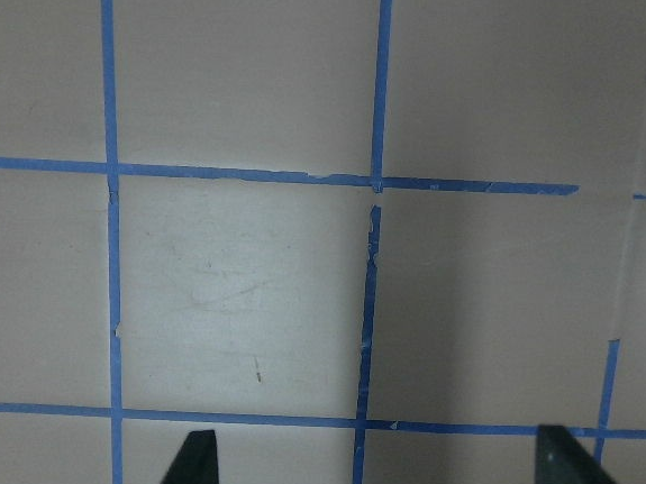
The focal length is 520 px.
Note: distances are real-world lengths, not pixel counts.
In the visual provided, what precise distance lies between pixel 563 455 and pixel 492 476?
454mm

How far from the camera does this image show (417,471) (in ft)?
1.71

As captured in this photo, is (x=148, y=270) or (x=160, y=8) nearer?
(x=160, y=8)

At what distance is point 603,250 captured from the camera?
485 mm

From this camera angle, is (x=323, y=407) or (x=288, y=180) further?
(x=323, y=407)

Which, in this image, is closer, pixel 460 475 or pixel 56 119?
pixel 56 119

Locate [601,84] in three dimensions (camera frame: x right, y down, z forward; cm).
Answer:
(24.8, -14.0, 46.1)

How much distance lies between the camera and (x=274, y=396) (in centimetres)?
51.1

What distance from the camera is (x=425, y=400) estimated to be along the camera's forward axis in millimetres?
510

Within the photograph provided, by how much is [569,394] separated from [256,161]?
37.9cm

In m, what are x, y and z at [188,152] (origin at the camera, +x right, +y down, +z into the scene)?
(-0.121, -0.081, 0.474)

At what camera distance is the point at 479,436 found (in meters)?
0.52

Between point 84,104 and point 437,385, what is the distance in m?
0.42

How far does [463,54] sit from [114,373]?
441 millimetres

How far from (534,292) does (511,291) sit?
0.071 feet

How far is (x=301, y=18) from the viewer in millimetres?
455

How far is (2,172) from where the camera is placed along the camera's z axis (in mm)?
478

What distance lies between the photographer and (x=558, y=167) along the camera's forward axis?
473 mm

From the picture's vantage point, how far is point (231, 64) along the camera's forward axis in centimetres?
46.1

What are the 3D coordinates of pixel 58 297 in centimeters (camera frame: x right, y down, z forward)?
(-25.0, 5.2, 49.6)

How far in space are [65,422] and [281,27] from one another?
43.0 centimetres
